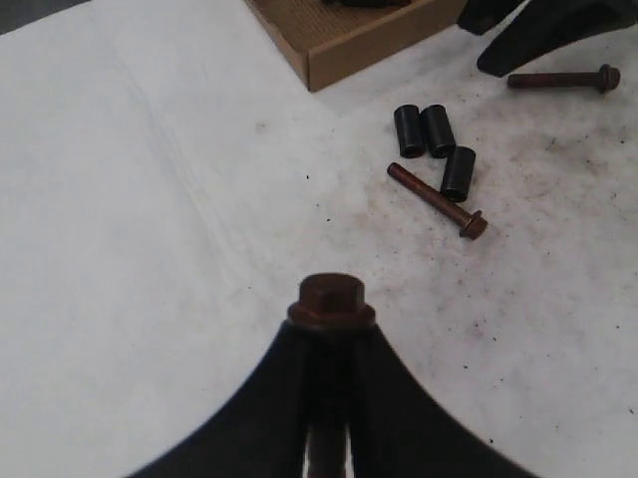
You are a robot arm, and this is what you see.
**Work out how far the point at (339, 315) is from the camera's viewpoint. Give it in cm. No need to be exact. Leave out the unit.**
10

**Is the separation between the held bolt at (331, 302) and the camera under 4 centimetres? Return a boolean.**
false

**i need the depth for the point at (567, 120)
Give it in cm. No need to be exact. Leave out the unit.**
35

